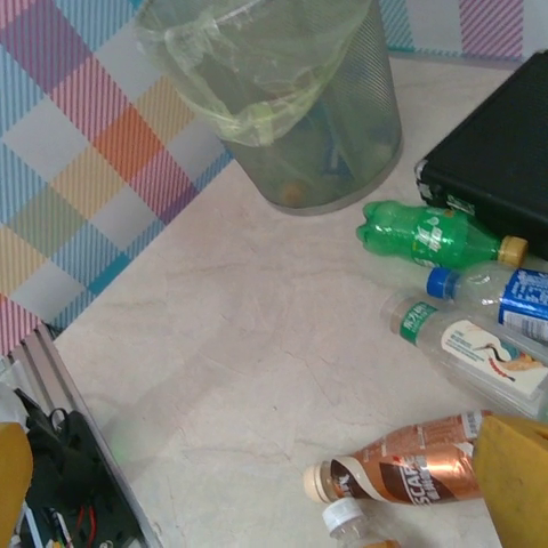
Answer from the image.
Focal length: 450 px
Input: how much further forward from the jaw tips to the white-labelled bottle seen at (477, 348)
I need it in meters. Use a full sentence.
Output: Measured along the approach axis, the fingertips are short of the white-labelled bottle seen at (477, 348) by 0.223 m.
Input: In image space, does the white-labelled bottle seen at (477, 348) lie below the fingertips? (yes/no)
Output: No.
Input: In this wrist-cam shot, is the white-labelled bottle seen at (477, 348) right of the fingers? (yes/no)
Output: Yes.
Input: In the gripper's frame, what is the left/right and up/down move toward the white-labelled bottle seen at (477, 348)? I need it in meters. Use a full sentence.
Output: The in-plane displacement from the gripper axis to the white-labelled bottle seen at (477, 348) amounts to 0.182 m to the right and 0.134 m down.
